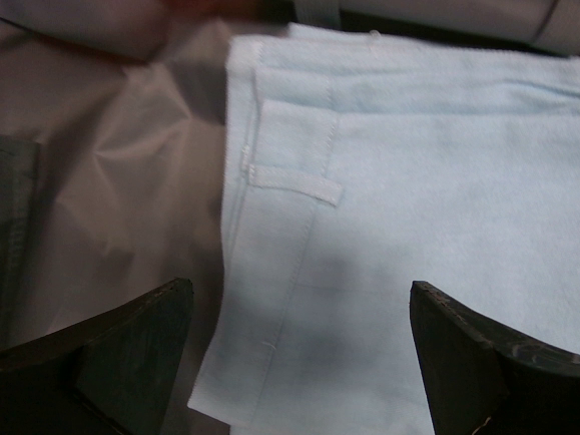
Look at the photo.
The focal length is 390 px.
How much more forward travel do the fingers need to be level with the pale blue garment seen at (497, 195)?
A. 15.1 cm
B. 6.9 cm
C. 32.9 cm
B. 6.9 cm
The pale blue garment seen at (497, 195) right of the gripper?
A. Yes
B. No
A. Yes
